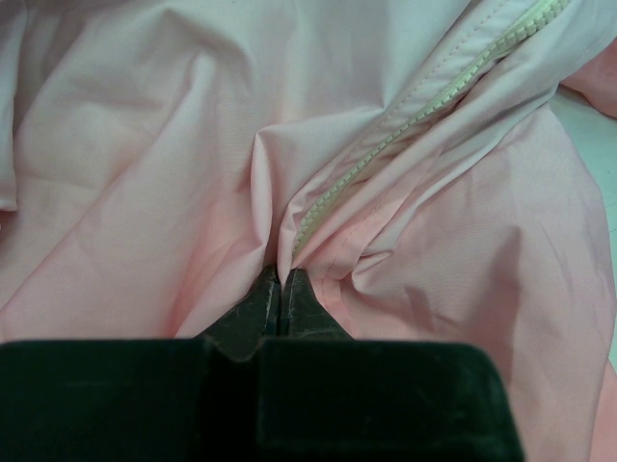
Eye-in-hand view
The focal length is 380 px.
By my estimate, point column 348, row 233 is 15 cm from the camera.
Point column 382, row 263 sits 15 cm from the camera.
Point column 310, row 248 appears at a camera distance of 14 cm.
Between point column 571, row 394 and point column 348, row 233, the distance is 9 cm.
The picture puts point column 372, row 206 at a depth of 15 cm.
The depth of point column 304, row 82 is 13 cm.
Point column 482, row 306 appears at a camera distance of 14 cm.
